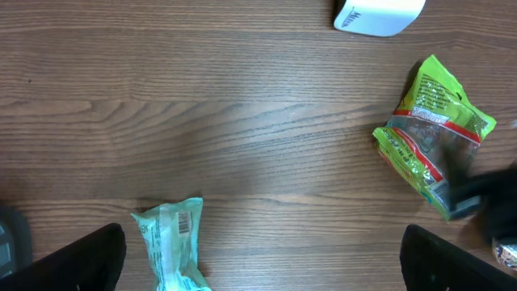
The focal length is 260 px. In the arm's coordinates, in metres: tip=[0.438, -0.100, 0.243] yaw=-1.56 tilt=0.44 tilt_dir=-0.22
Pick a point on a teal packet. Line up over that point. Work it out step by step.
Teal packet: at (167, 222)
Going straight down, the gripper lands at: (238, 166)
Gap right in the picture: about -0.084 m
Gap up in the picture: about -0.063 m
Picture right, in the arm's axes = (cos(yaw), sin(yaw)) = (cos(-1.56), sin(-1.56)) = (0.011, -1.000)
Picture up, in the arm's axes = (-sin(yaw), cos(yaw)) = (1.000, 0.011)
Move = gap right * picture right + gap up * picture up = -0.084 * (0.011, -1.000) + (-0.063) * (1.000, 0.011) = (-0.064, 0.083) m
New position = tip + move = (0.438, -0.100) + (-0.064, 0.083) = (0.374, -0.017) m
Distance to move = sqrt((-0.064)^2 + 0.083^2) = 0.105 m
Lined up before the move (within 0.02 m)? 0.105 >= 0.02, so no
